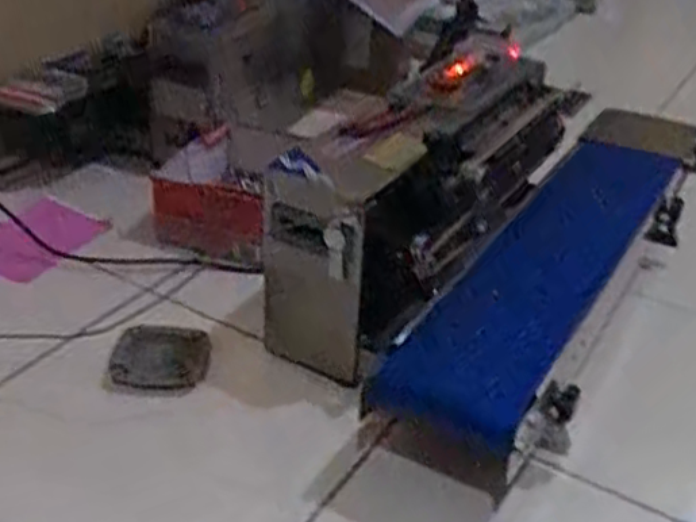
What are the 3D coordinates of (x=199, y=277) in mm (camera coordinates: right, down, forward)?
(-210, 24, 1187)

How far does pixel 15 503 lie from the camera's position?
98.0cm

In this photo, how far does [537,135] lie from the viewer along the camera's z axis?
1.218 m

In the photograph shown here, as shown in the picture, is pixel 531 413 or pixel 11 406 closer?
pixel 531 413

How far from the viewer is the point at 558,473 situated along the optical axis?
89.7 centimetres

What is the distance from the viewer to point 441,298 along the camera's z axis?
891 millimetres

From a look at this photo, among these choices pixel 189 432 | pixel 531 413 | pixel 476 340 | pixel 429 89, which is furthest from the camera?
pixel 429 89

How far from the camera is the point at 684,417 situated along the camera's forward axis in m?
1.007

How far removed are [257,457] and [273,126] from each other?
39.32 inches

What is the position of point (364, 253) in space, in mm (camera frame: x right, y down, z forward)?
(18, -8, 944)

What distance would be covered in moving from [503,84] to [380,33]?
4.082 feet

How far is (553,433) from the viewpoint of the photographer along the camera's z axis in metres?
0.907

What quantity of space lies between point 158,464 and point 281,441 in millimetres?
153

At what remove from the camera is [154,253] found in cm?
129.1

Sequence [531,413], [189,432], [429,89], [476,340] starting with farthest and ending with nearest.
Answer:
[429,89]
[189,432]
[476,340]
[531,413]

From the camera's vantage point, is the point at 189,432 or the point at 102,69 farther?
the point at 102,69

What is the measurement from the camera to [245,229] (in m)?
1.278

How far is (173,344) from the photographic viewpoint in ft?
3.361

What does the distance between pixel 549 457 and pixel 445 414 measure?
0.116m

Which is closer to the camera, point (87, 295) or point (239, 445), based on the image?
point (239, 445)

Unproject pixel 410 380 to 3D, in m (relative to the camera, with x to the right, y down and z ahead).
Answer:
(0.065, 0.126, 0.896)

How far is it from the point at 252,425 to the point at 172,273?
315 mm

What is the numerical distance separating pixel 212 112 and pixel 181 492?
0.669 m
